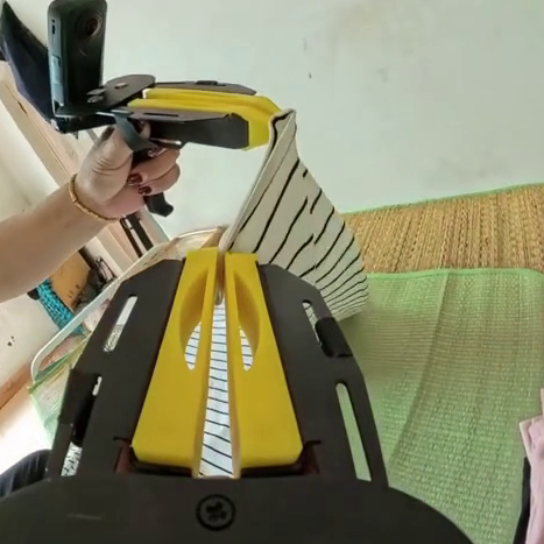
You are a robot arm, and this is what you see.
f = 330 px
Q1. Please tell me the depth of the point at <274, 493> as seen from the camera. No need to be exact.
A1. 5 centimeters

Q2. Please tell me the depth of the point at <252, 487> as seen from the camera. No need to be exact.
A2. 5 centimeters

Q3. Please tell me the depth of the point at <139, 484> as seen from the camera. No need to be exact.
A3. 5 centimeters

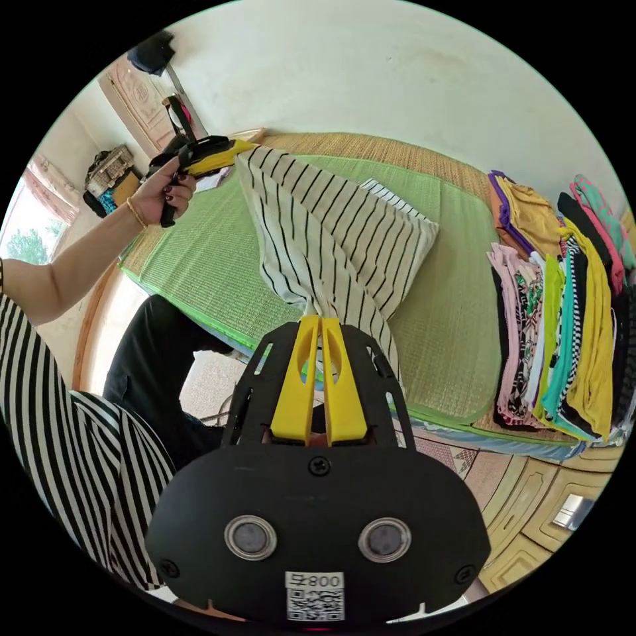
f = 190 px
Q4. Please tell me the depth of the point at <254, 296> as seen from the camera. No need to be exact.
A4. 40 centimeters

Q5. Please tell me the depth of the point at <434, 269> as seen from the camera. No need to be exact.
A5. 37 centimeters

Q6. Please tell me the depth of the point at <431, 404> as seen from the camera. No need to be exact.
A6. 29 centimeters

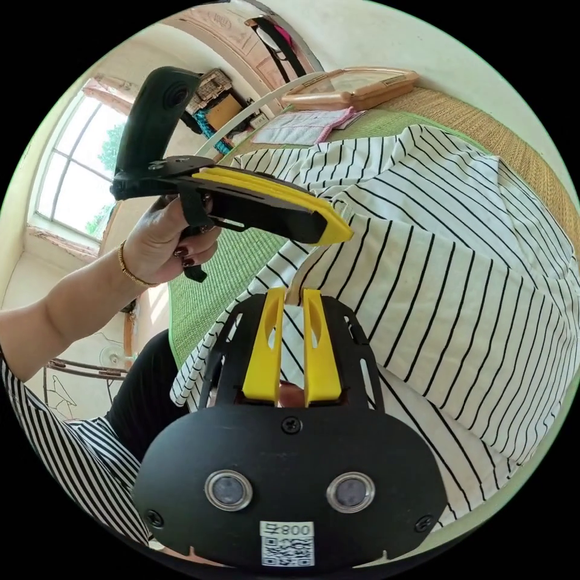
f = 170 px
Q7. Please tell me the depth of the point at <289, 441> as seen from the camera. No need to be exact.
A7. 4 centimeters

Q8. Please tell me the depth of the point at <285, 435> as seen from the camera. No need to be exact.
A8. 4 centimeters

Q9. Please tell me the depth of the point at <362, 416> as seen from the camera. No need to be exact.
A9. 5 centimeters

